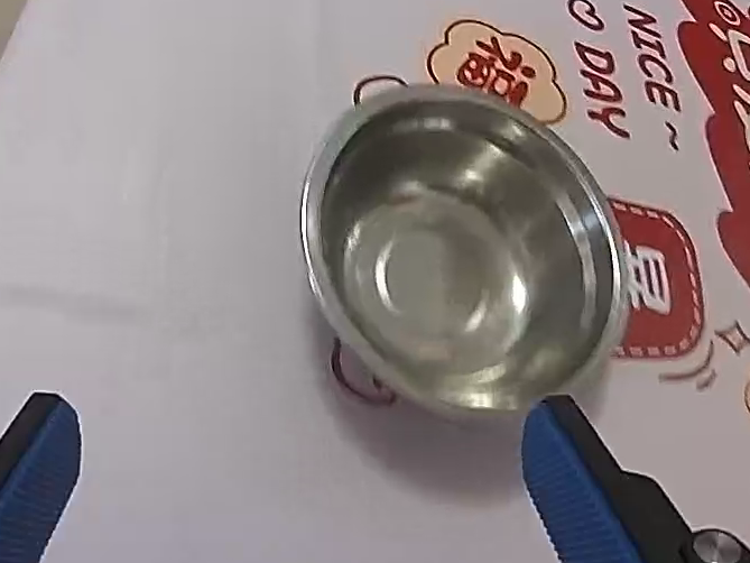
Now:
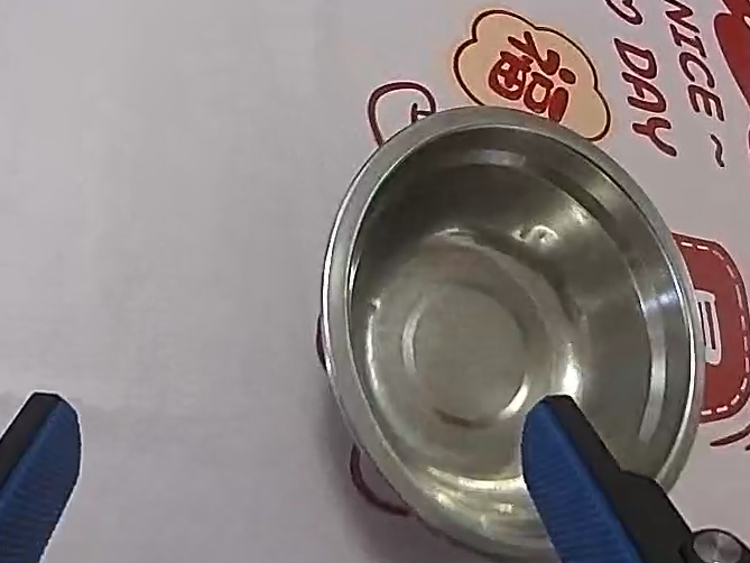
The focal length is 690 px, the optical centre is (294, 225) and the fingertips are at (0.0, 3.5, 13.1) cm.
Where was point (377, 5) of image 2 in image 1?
[365, 16]
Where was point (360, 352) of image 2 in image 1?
[340, 273]
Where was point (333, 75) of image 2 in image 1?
[326, 71]
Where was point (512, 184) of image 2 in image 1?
[461, 146]
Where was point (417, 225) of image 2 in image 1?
[381, 180]
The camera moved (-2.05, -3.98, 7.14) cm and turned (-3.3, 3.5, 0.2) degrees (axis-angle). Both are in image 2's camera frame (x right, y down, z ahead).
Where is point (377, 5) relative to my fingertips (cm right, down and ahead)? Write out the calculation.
Match in image 1: (365, 16)
Lens distortion: small
Without the rotation = (365, 16) rotated by (3.3, -3.5, -0.2) degrees = (323, -27)
Shift in x = 323 − 377 = -54 px
Pixels from centre = 323 − 294 = 29 px
Depth = (focal length × move right − pixels from centre × move ahead) ÷ shift = (690 × (-2.05) − 29 × 7.14) ÷ (-54) = (-1414.5 − 207.06) ÷ (-54) = -1621.56 ÷ (-54) = 30.0 cm
Right of the camera ≈ 3.8 cm
Down from the camera ≈ -10.0 cm
Offset = (right, down, depth) − fingertips = (3.8, -10.0, 30.0) − (0.0, 3.5, 13.1) = (3.8, -13.5, 16.9) cm
Between the fingers? no
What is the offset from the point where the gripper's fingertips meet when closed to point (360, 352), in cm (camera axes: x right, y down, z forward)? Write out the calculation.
Match in image 1: (340, 273)
Lens distortion: small
Without the rotation = (340, 273) rotated by (3.3, -3.5, -0.2) degrees = (298, 233)
Shift in y = 233 − 352 = -119 px
Pixels from centre = 233 − 225 = 8 px
Depth = (focal length × move down − pixels from centre × move ahead) ÷ shift = (690 × (-3.98) − 8 × 7.14) ÷ (-119) = (-2746.2 − 57.12) ÷ (-119) = -2803.32 ÷ (-119) = 23.6 cm
Right of the camera = (x − centre x) × depth ÷ focal length = (360 − 294) × 23.6 ÷ 690 = 2.3 cm
Down from the camera = (y − centre y) × depth ÷ focal length = (352 − 225) × 23.6 ÷ 690 = 4.3 cm
Offset = (right, down, depth) − fingertips = (2.3, 4.3, 23.6) − (0.0, 3.5, 13.1) = (2.3, 0.8, 10.5) cm
Between the fingers? no
